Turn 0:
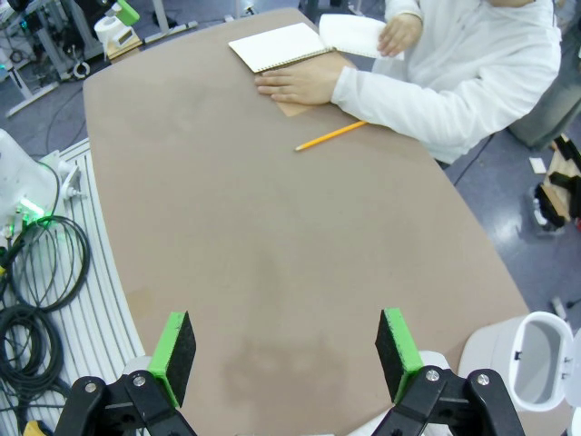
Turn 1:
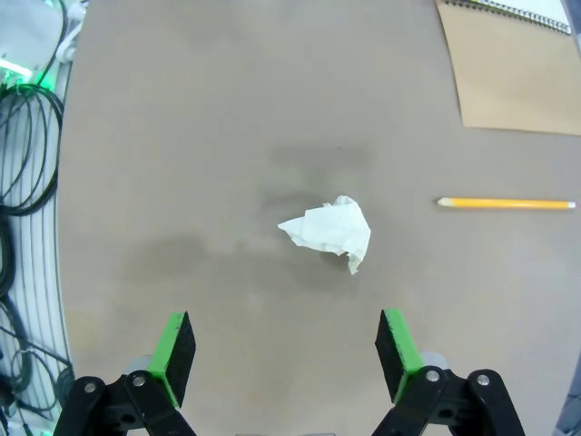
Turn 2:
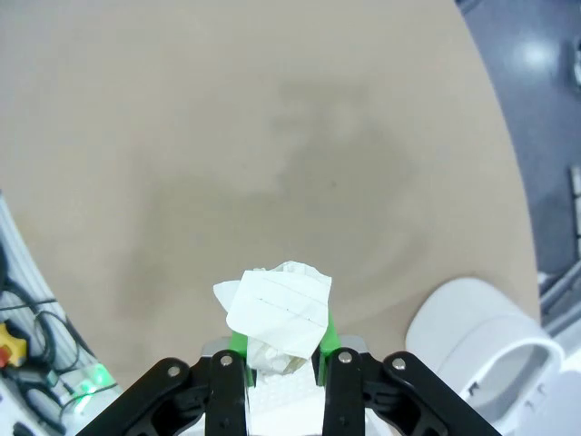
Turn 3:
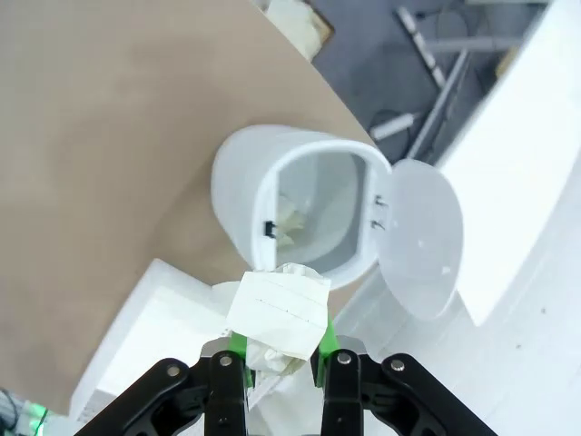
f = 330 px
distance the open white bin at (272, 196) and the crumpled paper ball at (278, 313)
0.131m.
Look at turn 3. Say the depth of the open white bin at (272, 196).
0.237m.
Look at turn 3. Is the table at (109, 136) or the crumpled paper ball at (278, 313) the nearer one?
The crumpled paper ball.
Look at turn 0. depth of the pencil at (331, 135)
0.588m.
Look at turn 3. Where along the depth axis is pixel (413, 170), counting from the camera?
0.228m.
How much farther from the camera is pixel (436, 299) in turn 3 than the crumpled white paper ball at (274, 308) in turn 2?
0.085m.
